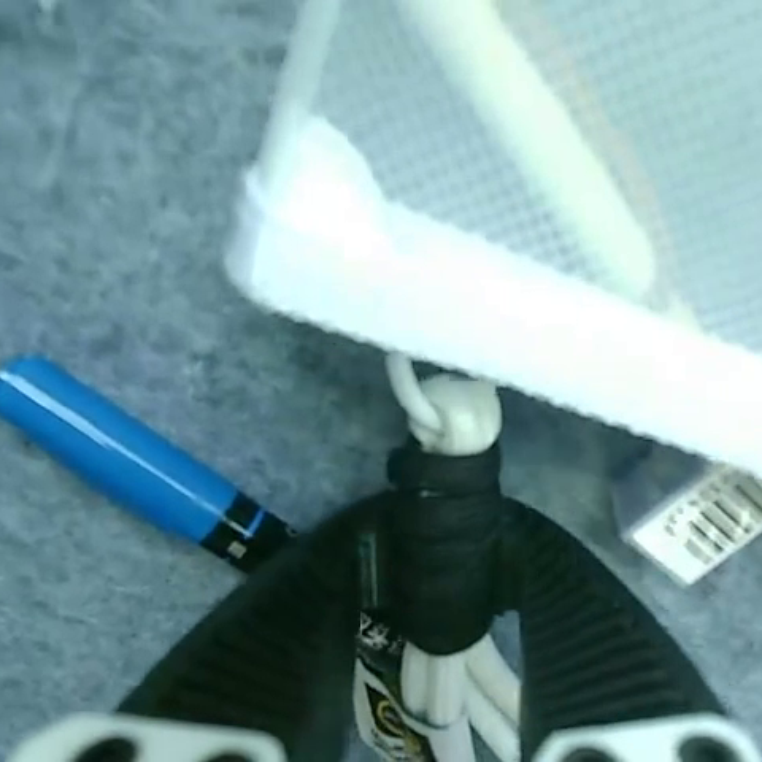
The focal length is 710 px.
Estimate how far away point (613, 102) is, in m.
0.098
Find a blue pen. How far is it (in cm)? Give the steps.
Pixel: (116, 453)
Edges: (112, 499), (156, 434)
Span in pixels = √((156 - 112)² + (499 - 434)²) = 78 px
Physical span ≈ 1.2 cm
Depth = focal length × physical span / span in pixels = 710 × 1.2 / 78 = 10.9 cm
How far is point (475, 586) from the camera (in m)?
0.107
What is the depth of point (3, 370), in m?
0.110
